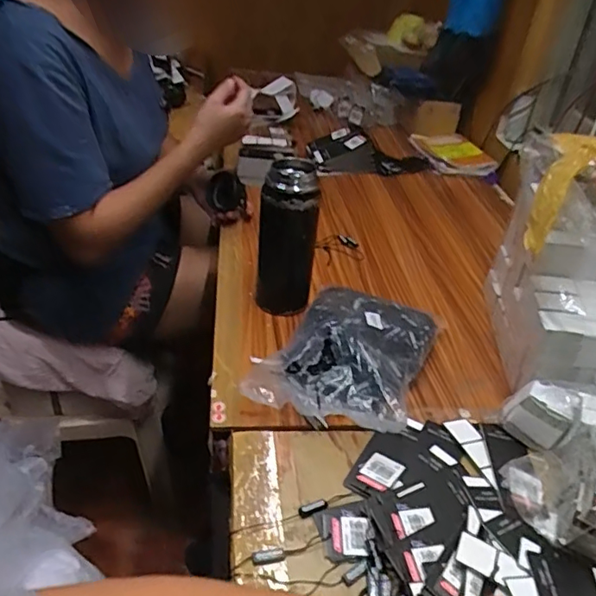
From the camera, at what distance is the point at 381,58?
5.087 ft

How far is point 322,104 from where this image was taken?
61.77 inches

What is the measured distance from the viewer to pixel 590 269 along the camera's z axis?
64.1 cm

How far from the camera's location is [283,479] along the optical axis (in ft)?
1.743

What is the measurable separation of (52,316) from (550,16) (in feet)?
3.860

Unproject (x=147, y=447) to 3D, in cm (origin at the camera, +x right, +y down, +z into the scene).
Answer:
(-34.0, 33.8, 124.1)

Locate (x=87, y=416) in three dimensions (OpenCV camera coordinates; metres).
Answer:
(-0.441, 0.249, 1.156)

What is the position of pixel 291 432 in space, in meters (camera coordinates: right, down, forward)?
(-0.007, 0.142, 0.580)

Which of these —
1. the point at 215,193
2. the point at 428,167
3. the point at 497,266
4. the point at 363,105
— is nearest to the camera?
the point at 497,266

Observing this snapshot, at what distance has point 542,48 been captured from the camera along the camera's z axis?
1.181 m

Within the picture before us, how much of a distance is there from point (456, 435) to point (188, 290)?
58.1 cm

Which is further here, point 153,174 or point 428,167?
point 428,167

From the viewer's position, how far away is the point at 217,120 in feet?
2.694

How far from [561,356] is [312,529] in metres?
0.324

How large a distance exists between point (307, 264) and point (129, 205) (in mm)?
296

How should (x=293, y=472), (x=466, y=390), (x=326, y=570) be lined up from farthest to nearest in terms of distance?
(x=466, y=390)
(x=293, y=472)
(x=326, y=570)

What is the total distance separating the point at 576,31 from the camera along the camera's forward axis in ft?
3.685

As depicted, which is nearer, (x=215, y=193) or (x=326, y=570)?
(x=326, y=570)

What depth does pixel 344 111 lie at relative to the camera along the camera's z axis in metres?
1.493

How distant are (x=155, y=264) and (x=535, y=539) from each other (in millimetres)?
753

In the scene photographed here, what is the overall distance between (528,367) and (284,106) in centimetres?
110.9

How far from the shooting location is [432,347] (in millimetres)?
709

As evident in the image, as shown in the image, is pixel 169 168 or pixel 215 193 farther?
pixel 215 193
